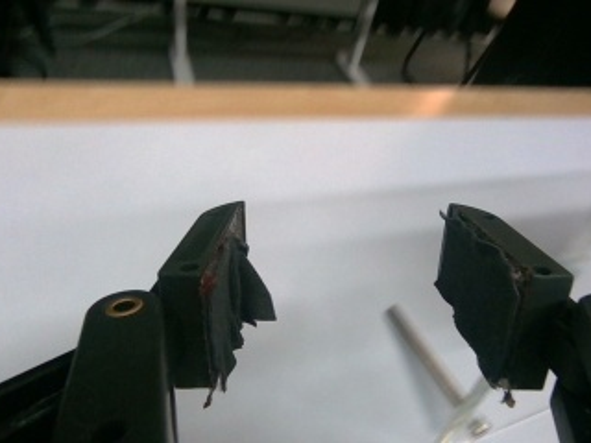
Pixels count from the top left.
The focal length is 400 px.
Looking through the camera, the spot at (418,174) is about 31 cm away.
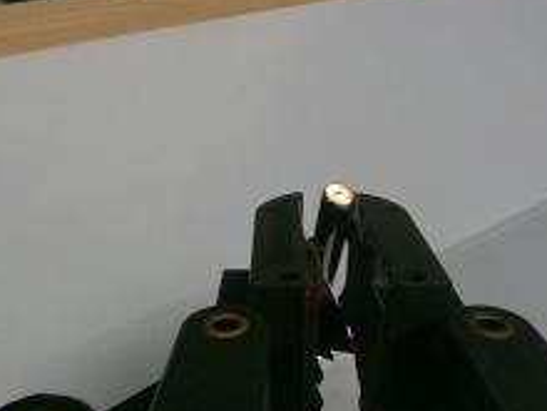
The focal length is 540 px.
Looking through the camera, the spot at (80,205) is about 18 cm away.
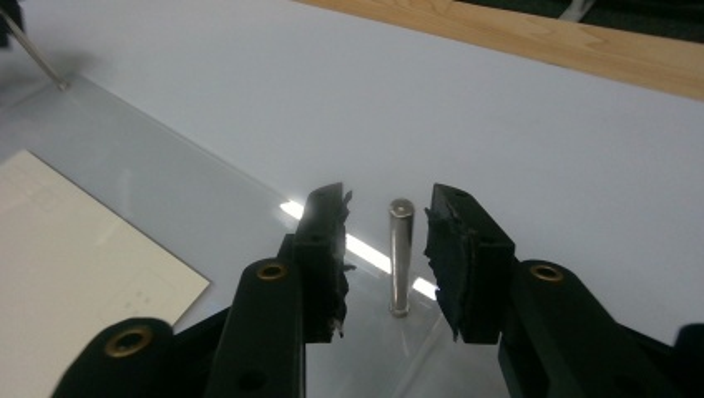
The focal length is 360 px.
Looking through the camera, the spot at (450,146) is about 19 cm away.
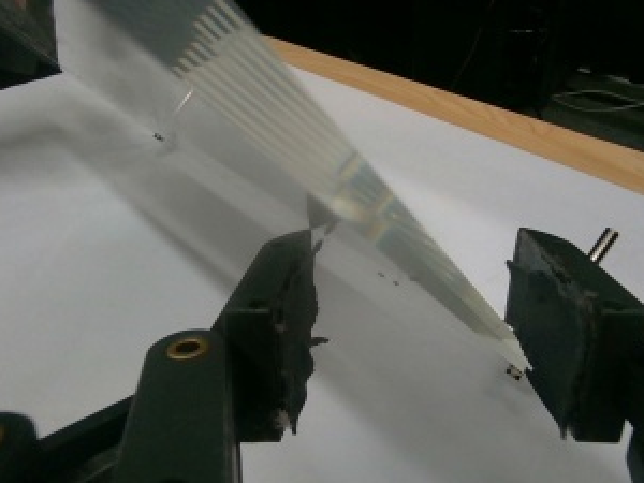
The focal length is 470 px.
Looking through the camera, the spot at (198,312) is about 24 cm away.
